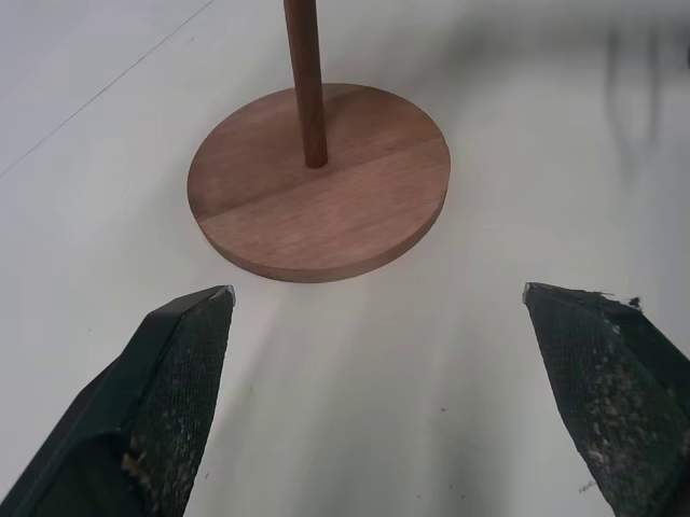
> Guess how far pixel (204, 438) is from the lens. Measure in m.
0.083 meters.
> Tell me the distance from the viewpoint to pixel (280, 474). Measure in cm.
15.2 centimeters.
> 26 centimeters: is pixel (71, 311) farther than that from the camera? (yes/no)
No.
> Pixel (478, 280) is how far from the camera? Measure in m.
0.189 meters.
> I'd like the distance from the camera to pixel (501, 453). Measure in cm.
14.9 centimeters.
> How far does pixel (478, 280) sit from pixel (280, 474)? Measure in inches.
4.4 inches.
